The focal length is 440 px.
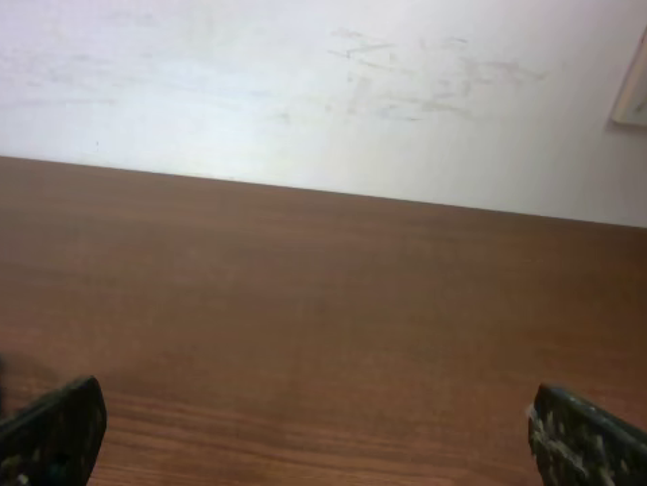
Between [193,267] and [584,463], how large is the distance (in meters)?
0.401

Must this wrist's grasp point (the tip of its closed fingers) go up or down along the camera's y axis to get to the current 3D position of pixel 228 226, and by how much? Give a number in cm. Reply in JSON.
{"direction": "up", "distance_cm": 5.4}

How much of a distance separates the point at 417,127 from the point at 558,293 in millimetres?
271

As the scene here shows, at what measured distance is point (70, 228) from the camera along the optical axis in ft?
1.575

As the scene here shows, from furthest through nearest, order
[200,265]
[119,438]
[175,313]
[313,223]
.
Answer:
1. [313,223]
2. [200,265]
3. [175,313]
4. [119,438]

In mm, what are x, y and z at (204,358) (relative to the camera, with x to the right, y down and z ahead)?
(-91, 88, 334)

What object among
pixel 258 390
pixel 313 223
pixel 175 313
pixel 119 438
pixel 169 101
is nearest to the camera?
pixel 119 438

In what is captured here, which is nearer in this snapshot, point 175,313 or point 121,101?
point 175,313

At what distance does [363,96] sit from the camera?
0.569 meters

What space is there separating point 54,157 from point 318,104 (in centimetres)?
39.9

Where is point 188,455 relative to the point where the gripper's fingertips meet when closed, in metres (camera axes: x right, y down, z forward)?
(-0.081, 0.094, 0.169)

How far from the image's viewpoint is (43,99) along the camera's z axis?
599 mm

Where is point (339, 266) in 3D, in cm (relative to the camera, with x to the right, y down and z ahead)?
(1.7, 2.5, 46.2)

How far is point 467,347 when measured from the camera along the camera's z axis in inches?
14.67

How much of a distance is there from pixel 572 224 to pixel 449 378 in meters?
0.392

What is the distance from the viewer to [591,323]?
1.372ft

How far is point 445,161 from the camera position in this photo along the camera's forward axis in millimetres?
602

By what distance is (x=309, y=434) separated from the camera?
28.5 cm

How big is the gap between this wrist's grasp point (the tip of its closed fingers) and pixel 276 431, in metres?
0.211

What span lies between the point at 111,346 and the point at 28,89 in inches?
18.07

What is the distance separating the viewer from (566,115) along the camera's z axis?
1.847ft

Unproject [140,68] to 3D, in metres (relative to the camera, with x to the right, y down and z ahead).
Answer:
(-0.240, -0.230, 0.571)

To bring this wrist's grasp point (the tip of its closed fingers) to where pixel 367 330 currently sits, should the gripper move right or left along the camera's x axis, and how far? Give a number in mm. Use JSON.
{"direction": "right", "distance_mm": 39}

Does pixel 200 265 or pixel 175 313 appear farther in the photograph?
pixel 200 265

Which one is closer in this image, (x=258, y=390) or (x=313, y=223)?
(x=258, y=390)

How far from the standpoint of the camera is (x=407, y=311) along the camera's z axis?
40.8 cm

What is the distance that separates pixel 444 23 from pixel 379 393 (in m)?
0.438
